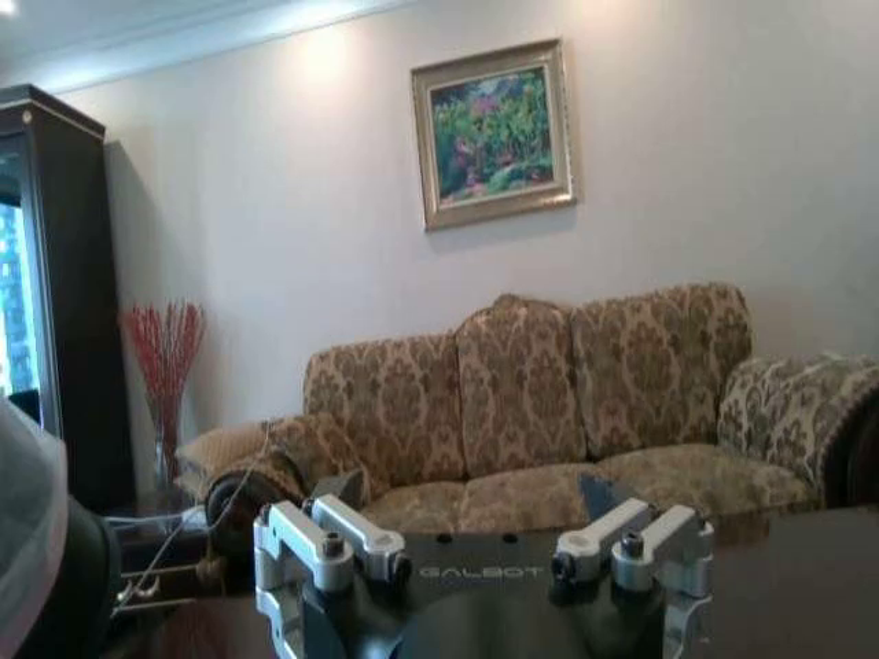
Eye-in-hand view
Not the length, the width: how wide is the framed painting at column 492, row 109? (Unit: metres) The width of the framed painting at column 492, row 109 is 0.791 metres.
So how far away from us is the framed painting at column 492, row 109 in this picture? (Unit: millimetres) The framed painting at column 492, row 109 has a depth from the camera of 2358 millimetres.
